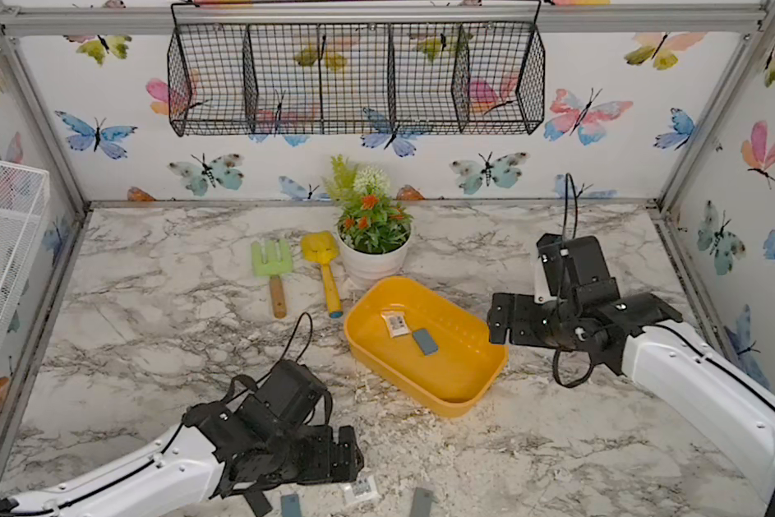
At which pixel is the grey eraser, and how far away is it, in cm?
(420, 511), 86.1 cm
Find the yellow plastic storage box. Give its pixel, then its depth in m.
(470, 355), 1.002 m
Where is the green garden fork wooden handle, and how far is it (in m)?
(273, 261), 1.146 m
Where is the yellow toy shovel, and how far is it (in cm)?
(322, 247), 113.5 cm
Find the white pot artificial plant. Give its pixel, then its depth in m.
(374, 247), 1.014 m
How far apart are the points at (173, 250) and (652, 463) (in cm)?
87.2
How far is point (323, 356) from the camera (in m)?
1.028
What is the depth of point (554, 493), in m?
0.877
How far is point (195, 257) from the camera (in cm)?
115.3
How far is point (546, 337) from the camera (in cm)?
75.8
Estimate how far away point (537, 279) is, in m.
1.126
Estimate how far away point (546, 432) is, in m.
0.934
